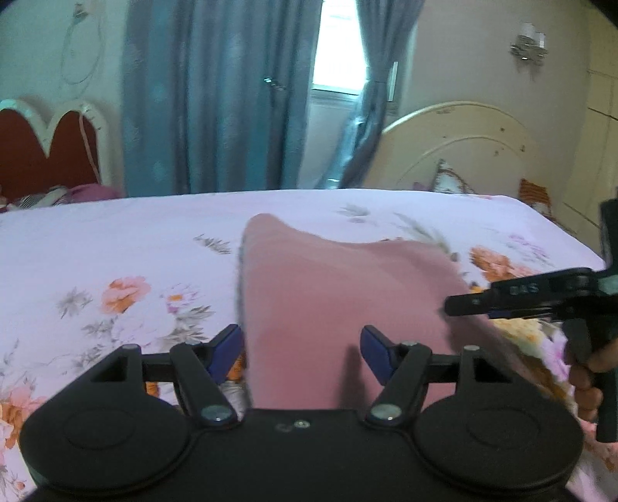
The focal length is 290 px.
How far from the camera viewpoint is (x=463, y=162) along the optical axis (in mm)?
1391

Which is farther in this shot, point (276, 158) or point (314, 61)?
point (276, 158)

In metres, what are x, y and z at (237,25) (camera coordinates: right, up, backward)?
(-0.263, 0.967, -0.851)

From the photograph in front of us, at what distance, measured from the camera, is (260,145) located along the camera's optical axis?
1167 millimetres

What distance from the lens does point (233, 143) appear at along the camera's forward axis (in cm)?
115.6

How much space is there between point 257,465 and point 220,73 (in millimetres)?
1284

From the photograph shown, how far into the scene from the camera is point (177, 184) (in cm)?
118.7

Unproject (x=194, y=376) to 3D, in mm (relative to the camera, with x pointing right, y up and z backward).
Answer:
(-32, -34, -75)

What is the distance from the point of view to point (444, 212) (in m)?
0.55

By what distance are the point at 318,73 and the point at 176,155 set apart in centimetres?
73.8

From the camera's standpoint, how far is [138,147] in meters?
1.05

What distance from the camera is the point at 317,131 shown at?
1.26 m

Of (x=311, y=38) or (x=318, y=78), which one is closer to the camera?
(x=311, y=38)

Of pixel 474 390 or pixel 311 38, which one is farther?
pixel 311 38

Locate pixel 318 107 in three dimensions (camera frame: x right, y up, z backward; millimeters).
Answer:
(75, 719, -1200)

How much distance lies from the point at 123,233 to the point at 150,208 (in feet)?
0.27

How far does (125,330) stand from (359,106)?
1303 mm

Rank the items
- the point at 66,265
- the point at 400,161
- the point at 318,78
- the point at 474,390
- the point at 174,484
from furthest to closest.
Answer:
the point at 400,161, the point at 318,78, the point at 66,265, the point at 474,390, the point at 174,484

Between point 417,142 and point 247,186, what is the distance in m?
0.90

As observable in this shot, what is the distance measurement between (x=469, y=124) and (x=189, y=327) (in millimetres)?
1684

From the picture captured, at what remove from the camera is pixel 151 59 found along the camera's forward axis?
2.773ft

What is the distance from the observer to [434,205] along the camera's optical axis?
57.5 centimetres

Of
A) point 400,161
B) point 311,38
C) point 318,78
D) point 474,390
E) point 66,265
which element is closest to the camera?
point 474,390
